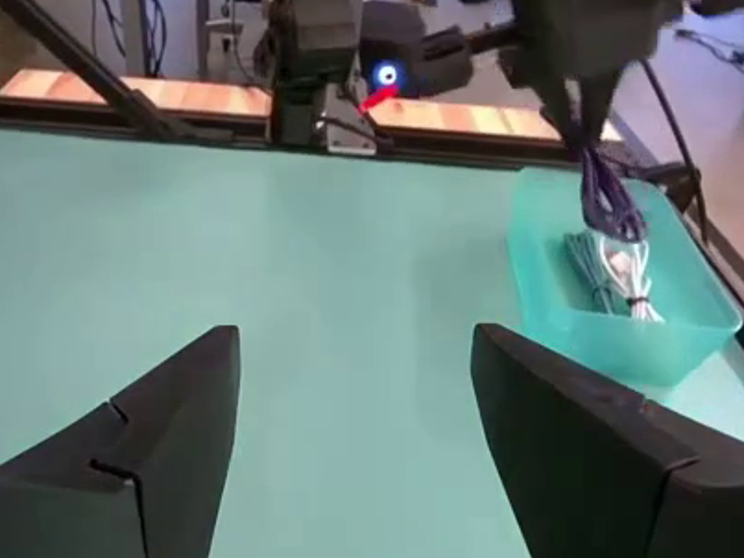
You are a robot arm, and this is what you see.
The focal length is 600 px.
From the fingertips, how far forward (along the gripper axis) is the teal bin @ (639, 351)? 26cm
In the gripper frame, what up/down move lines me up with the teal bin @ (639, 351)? 15cm down
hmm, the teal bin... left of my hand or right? right
